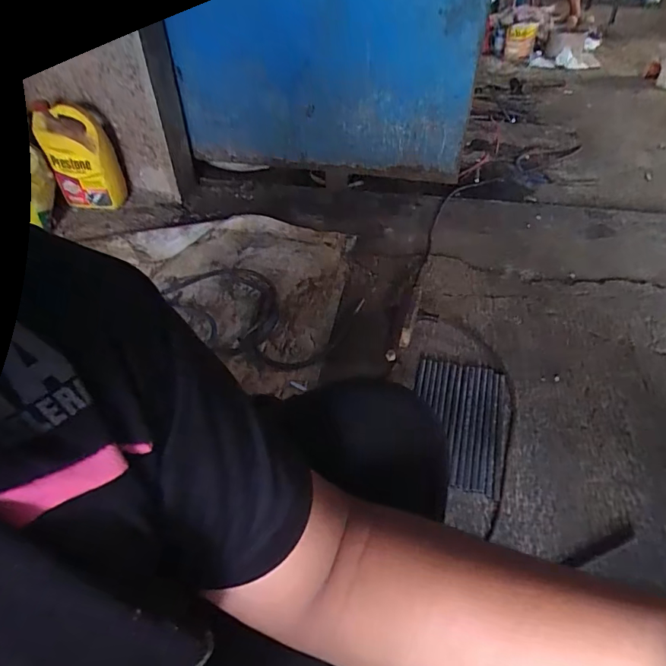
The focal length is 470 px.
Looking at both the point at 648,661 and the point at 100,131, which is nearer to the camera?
the point at 648,661

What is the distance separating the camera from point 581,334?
106.1 centimetres

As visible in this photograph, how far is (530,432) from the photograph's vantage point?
0.888 metres

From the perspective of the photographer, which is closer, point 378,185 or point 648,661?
point 648,661

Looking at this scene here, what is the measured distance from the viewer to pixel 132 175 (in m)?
1.540

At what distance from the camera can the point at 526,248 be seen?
125.8 cm

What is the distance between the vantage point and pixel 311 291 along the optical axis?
1.219 meters

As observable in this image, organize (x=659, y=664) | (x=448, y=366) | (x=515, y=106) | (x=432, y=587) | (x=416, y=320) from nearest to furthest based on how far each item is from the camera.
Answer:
(x=659, y=664) → (x=432, y=587) → (x=448, y=366) → (x=416, y=320) → (x=515, y=106)

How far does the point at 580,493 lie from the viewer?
31.71 inches

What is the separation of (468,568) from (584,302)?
1.034 m

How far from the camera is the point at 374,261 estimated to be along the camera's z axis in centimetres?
128.4

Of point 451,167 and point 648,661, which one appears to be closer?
point 648,661

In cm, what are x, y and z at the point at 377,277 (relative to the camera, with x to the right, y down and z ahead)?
(11.7, -14.7, 124.2)

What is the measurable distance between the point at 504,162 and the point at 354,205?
659 millimetres

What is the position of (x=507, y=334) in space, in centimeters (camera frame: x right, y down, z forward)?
(39.8, 0.3, 107.6)

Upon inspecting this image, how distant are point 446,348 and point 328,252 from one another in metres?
0.474

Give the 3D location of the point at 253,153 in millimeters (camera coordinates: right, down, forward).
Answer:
(-272, -612, 1613)

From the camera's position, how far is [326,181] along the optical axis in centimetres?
160.7

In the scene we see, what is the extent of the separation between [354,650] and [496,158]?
1.753 meters

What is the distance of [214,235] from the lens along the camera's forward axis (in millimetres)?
1398

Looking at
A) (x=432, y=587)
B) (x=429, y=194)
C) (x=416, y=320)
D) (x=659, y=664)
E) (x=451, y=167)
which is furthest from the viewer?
(x=429, y=194)

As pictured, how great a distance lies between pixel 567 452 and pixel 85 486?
87.0 cm

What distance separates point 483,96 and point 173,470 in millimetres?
2362
